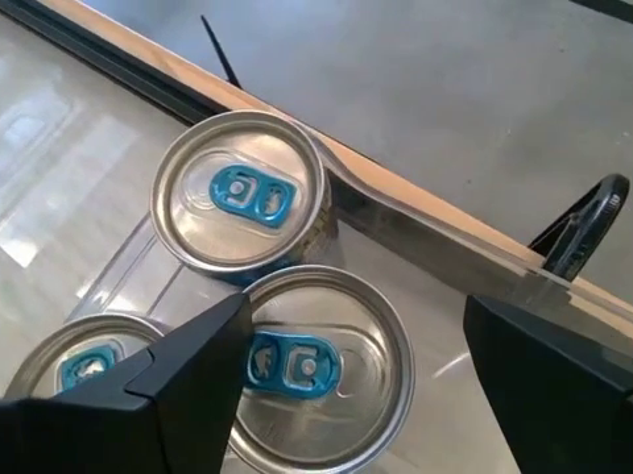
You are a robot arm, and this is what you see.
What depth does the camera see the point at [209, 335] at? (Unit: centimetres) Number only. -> 8.0
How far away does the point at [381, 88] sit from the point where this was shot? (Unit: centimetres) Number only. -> 125.3
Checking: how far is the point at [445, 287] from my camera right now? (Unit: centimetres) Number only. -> 24.5
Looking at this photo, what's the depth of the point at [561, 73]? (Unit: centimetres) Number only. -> 122.0
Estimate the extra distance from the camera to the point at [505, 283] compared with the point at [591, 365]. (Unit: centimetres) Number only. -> 16.8
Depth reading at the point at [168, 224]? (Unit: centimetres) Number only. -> 12.0
